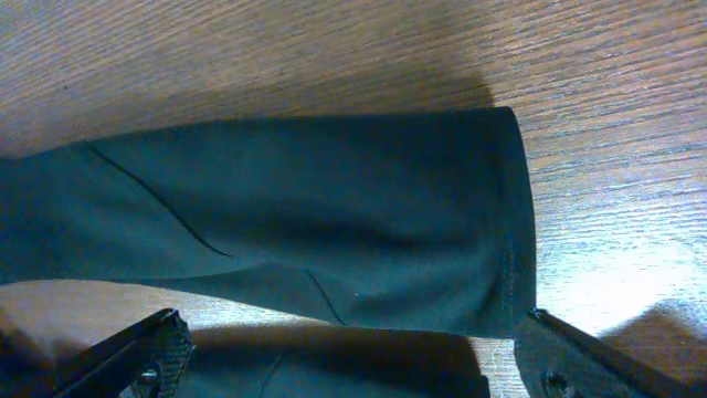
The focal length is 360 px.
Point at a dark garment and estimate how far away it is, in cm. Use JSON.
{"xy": [343, 220], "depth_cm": 14.7}
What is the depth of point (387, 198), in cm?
14.0
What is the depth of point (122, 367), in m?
0.070
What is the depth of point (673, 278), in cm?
12.3
